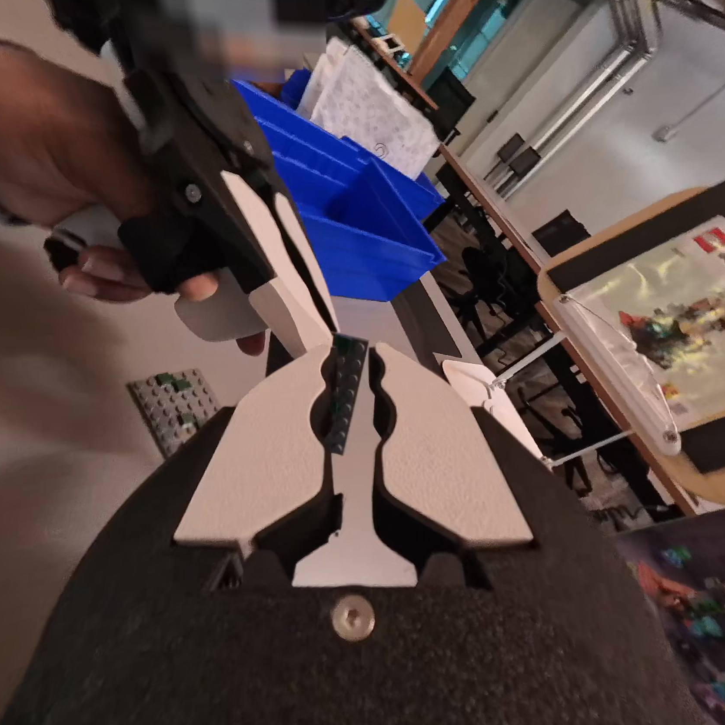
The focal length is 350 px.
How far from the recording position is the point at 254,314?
15.2 centimetres

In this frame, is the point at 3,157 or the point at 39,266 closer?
the point at 3,157

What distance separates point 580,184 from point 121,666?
548.7 centimetres

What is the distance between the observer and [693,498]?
4.307ft

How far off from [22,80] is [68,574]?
198 mm

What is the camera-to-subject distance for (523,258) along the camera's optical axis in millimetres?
1686

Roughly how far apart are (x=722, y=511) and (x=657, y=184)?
4.89 meters

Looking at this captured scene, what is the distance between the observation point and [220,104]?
0.14m

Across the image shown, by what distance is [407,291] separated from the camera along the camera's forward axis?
23.78 inches

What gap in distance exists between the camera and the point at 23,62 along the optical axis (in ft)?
0.40

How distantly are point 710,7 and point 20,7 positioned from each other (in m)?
5.32

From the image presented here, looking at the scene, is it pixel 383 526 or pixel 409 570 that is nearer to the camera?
pixel 383 526

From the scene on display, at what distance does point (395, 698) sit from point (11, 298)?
282mm

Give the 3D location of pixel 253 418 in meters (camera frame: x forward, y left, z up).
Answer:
(0.090, 0.028, -0.015)

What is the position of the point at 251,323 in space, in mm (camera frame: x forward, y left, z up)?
(155, 49, 18)

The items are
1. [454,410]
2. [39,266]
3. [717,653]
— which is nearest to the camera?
[454,410]

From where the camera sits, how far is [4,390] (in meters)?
0.18

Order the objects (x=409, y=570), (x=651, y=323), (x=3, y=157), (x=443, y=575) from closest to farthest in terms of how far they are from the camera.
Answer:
(x=443, y=575), (x=3, y=157), (x=409, y=570), (x=651, y=323)

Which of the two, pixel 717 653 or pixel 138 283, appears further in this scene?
pixel 717 653

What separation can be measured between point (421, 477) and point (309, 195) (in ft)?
1.77

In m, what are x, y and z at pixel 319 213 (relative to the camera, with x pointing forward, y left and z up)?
(0.552, 0.067, 0.233)

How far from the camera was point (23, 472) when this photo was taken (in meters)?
0.17

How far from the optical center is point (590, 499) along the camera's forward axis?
243.8 centimetres
